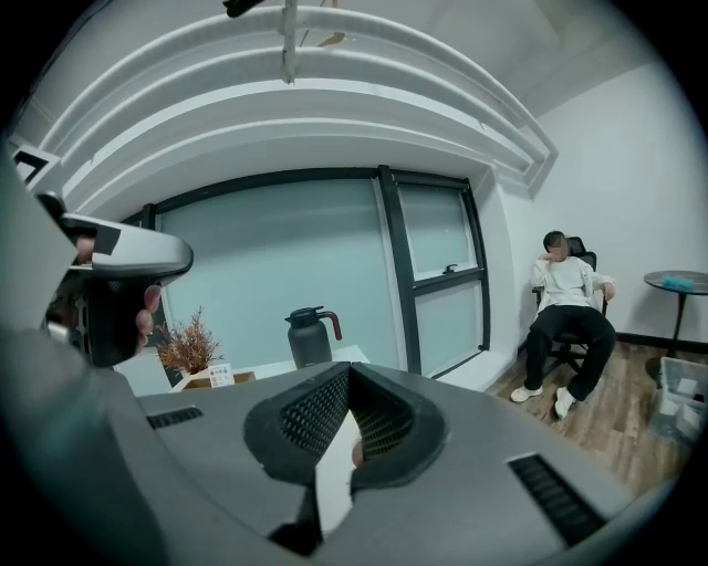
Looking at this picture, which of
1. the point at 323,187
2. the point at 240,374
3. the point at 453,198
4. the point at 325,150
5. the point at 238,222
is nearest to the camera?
the point at 240,374

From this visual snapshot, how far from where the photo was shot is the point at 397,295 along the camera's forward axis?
1126mm

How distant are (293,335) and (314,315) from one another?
0.095 m

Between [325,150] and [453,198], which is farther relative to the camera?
[453,198]

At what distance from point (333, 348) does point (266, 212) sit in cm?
97.3

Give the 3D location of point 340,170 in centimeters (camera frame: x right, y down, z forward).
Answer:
(-8.6, -73.9, 99.2)

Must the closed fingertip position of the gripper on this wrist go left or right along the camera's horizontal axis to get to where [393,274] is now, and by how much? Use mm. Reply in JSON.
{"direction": "right", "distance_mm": 282}

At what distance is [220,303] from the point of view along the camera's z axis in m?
0.863

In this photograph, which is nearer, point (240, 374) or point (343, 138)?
point (240, 374)

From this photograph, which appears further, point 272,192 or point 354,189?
point 354,189

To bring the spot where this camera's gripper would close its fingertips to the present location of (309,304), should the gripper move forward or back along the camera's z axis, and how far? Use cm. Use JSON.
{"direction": "forward", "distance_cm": 89.8}

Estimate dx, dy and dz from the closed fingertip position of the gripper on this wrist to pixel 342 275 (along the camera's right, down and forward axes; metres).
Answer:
(-0.062, -0.088, 0.952)

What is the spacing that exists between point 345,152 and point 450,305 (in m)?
1.369

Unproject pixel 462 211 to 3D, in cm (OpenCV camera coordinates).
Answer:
(102.4, -65.0, 132.5)

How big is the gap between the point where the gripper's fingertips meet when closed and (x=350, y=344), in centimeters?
103.1

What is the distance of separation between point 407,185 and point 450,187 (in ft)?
1.463

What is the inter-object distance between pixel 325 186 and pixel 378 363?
4.238 feet

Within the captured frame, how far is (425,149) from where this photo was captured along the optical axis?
860 millimetres

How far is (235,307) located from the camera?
2.912ft

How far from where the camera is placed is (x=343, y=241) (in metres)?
1.062

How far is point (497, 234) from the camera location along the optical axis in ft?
3.716

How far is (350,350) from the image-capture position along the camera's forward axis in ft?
2.165

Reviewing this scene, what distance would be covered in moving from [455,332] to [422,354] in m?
0.387

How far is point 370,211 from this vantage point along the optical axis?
3.636 ft

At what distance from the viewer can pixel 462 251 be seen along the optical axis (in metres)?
1.321

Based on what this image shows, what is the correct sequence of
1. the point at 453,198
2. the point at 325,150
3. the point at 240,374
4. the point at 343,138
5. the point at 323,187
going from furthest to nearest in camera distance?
the point at 453,198, the point at 323,187, the point at 325,150, the point at 343,138, the point at 240,374

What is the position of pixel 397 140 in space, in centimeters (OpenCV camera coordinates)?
(25.6, -80.6, 77.3)
